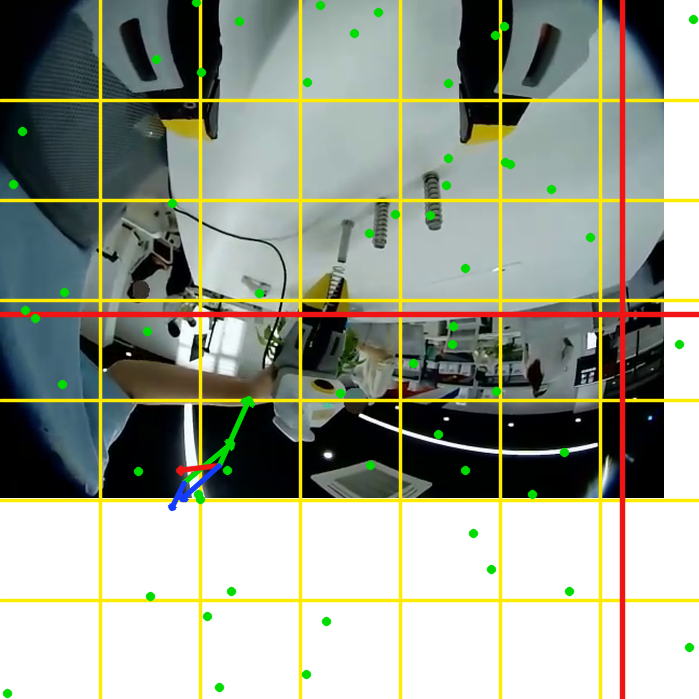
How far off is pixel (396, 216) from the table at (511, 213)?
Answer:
15.5 centimeters.
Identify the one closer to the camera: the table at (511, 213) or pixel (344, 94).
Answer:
Pixel (344, 94).
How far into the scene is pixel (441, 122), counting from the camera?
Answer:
14.3 centimeters.
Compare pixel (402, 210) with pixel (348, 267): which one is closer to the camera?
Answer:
Pixel (402, 210).
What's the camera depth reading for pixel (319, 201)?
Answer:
28.0 centimeters.
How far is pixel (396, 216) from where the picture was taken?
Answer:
28.0 centimeters.
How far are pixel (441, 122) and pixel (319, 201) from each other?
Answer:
17.5 centimeters.
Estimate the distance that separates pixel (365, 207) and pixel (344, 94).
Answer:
15.2 centimeters.
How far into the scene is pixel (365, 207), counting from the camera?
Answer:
27.5 centimeters.
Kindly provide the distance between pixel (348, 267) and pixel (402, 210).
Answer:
25.2 centimeters.
